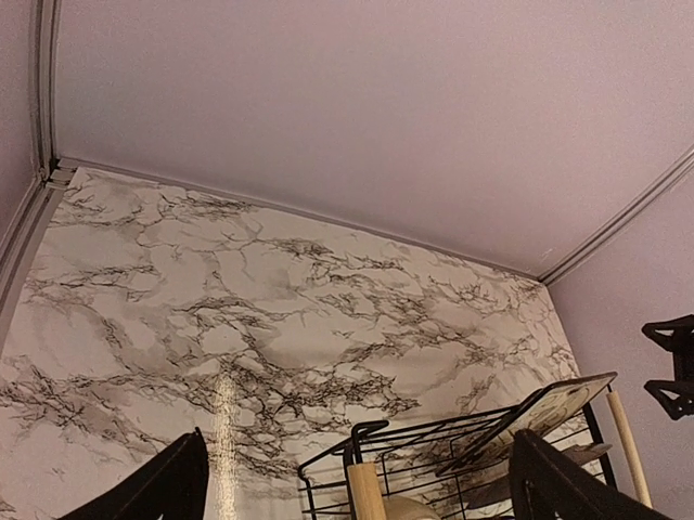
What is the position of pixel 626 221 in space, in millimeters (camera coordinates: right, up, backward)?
(703, 118, -761)

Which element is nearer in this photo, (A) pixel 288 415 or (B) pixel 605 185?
(A) pixel 288 415

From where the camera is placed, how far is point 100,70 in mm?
360

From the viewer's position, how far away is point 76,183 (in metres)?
0.422

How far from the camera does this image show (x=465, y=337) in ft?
2.101

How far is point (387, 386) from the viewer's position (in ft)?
1.634

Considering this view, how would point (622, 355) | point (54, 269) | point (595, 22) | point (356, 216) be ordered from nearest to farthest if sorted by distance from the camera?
point (54, 269), point (595, 22), point (356, 216), point (622, 355)

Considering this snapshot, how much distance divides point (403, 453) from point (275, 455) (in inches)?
6.95

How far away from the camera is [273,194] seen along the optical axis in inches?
23.50

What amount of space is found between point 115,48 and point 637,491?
926 millimetres

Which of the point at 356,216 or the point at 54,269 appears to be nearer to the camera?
the point at 54,269

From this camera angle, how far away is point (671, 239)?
0.652 meters

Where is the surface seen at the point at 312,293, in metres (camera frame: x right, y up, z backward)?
(-0.060, -0.038, -0.531)

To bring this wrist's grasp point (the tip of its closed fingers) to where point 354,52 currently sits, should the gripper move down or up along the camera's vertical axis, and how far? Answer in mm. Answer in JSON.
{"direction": "up", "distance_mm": 332}

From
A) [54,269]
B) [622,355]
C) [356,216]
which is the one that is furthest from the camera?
[622,355]

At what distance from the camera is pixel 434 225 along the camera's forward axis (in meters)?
0.723

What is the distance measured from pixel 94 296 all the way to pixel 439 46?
1.777 ft

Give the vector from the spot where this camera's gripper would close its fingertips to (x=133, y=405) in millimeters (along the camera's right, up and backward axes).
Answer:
(-234, -94, -228)

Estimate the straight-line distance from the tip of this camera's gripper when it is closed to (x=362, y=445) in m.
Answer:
0.378

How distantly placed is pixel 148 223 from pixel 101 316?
15.6 centimetres

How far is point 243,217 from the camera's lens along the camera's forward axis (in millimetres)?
549

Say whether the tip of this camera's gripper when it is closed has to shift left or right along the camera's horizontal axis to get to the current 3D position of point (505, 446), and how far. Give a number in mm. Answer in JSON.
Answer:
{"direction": "right", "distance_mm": 208}

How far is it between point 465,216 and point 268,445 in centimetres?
55.8

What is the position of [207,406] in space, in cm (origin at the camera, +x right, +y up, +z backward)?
(-16.2, -15.5, -36.4)

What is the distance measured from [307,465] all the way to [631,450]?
452 mm

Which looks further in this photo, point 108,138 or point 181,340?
point 108,138

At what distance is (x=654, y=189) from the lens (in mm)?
687
